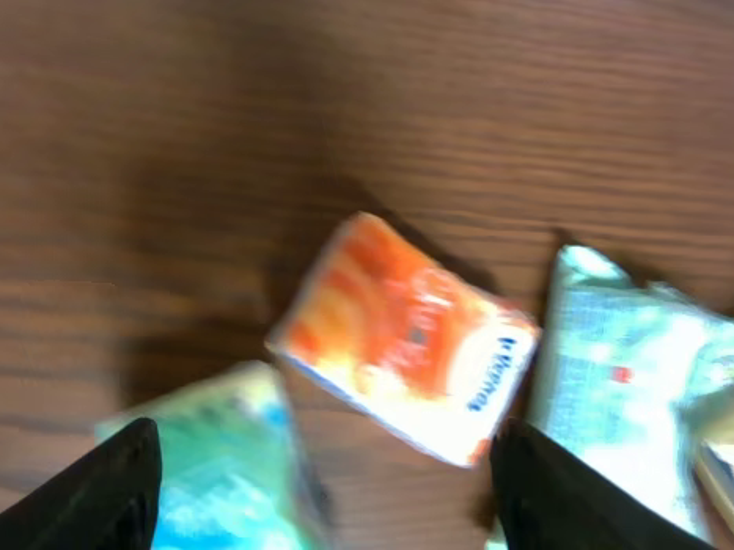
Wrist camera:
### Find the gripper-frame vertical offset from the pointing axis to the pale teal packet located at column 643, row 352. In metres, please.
The up/down offset of the pale teal packet located at column 643, row 352 from the tool axis, in the gripper's frame, is 0.033 m down.

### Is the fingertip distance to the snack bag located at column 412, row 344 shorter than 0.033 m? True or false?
False.

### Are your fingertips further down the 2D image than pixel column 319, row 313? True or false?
True.

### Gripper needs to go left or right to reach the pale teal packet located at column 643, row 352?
Right, I think.

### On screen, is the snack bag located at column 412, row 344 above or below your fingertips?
In the 2D image, the snack bag located at column 412, row 344 is above the fingertips.

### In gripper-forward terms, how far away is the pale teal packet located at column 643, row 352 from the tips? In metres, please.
The pale teal packet located at column 643, row 352 is 0.077 m ahead.

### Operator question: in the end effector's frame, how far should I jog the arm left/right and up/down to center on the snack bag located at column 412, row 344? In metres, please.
To line the gripper up with the snack bag located at column 412, row 344 in its own frame, it should move 0.029 m right and 0.023 m down.

